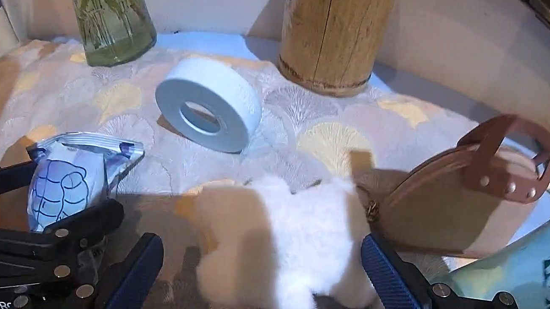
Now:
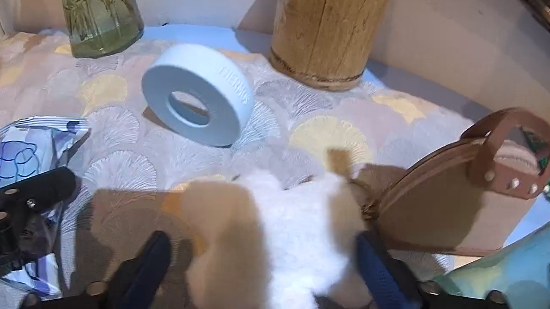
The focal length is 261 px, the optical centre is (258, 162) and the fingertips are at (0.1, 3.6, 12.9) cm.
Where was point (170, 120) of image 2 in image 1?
[183, 128]
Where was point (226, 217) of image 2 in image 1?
[235, 219]
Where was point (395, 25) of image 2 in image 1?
[401, 29]
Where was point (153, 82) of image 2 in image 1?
[166, 93]
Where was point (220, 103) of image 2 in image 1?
[230, 113]
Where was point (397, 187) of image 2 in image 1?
[397, 191]
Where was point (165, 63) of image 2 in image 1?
[177, 76]
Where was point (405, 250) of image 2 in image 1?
[407, 252]
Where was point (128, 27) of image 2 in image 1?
[141, 35]
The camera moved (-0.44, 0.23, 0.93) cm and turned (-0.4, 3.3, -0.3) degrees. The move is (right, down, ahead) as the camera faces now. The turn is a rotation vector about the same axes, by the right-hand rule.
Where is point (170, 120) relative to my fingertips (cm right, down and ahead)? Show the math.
Same point in image 1: (183, 128)
Lens distortion: small
With the camera's turn undone = (183, 128) rotated by (0.4, -3.3, 0.3) degrees = (167, 125)
Disparity in y = 125 - 120 = 5 px, too small to triangulate
Depth by eye ≈ 15.8 cm
Right of the camera ≈ -5.6 cm
Down from the camera ≈ -2.7 cm
Offset = (right, down, depth) - fingertips = (-5.6, -2.7, 15.8) - (0.1, 3.6, 12.9) = (-5.7, -6.3, 2.9) cm
Would closing now pinch that exact spot? no
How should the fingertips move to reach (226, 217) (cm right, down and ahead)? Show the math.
Same point in image 1: (235, 219)
Lens distortion: small
With the camera's turn undone = (235, 219) rotated by (0.4, -3.3, 0.3) degrees = (220, 217)
Disparity in x = 220 - 226 = -6 px, too small to triangulate
Depth by eye ≈ 12.1 cm
Right of the camera = (x - centre x) · depth / focal length = (226 - 258) · 12.1 / 261 = -1.5 cm
Down from the camera = (y - centre y) · depth / focal length = (217 - 162) · 12.1 / 261 = 2.5 cm
Offset = (right, down, depth) - fingertips = (-1.5, 2.5, 12.1) - (0.1, 3.6, 12.9) = (-1.6, -1.1, -0.8) cm
Would closing now pinch that exact spot? maybe
